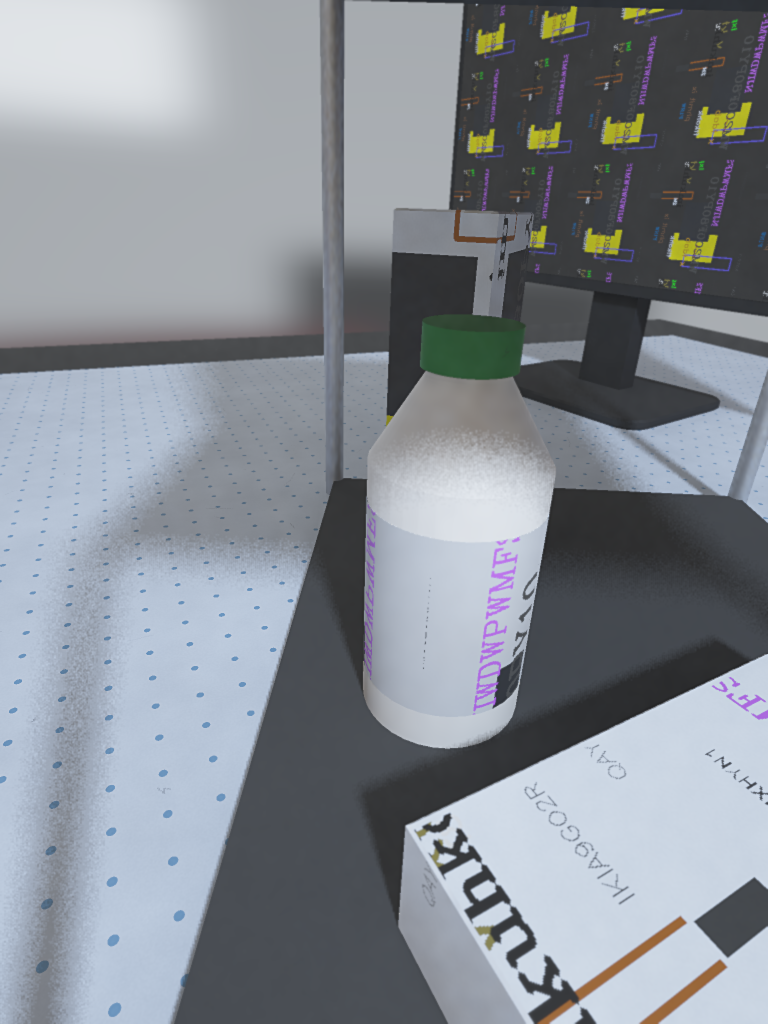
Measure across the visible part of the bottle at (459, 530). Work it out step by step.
True size ≈ 5.6 cm
Endpoints: (366, 528), (545, 533)
Apparent size = √((545 − 366)² + (533 − 528)²) = 179 px
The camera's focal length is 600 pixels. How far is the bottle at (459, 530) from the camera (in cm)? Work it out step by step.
Distance = focal length × true size / apparent size = 600 × 5.6 / 179 = 18.8 cm
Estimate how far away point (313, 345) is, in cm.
418.1
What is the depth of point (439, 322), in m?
0.174
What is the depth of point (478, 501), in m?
0.169
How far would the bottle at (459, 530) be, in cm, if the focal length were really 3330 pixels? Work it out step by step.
Distance = focal length × true size / apparent size = 3330 × 5.6 / 179 = 104.2 cm
